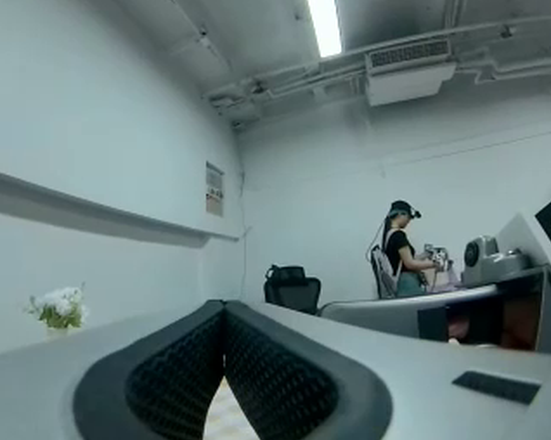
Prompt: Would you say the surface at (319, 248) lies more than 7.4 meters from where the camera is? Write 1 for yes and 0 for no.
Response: 0

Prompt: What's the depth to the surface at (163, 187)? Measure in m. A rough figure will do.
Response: 1.9 meters

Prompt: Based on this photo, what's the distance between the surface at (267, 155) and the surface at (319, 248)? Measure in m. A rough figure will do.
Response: 1.3 meters

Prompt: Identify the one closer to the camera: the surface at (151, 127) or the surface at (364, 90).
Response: the surface at (151, 127)

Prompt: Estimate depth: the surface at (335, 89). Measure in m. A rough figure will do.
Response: 3.2 meters

